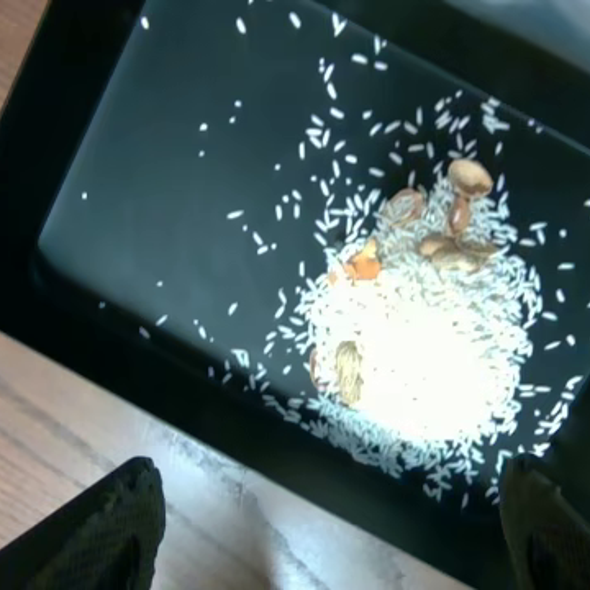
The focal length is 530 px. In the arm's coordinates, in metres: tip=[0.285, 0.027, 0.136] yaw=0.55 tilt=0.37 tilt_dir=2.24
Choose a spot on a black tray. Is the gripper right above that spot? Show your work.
Black tray: pixel (63, 261)
Where the gripper would land: (338, 344)
Offset right in the picture ≈ -0.129 m
Offset up in the picture ≈ 0.035 m
Picture right, in the arm's axes = (cos(yaw), sin(yaw)) = (cos(0.55), sin(0.55)) = (0.853, 0.523)
Picture up, in the arm's axes = (-sin(yaw), cos(yaw)) = (-0.523, 0.853)
Move = offset right × picture right + offset up × picture up = -0.129 × (0.853, 0.523) + 0.035 × (-0.523, 0.853) = (-0.128, -0.038) m
Goal = tip + move = (0.285, 0.027) + (-0.128, -0.038) = (0.157, -0.011) m
Distance to move = √((-0.128)² + (-0.038)²) = 0.134 m
Lined up (within 0.02 m)? 0.134 ≥ 0.02, so no
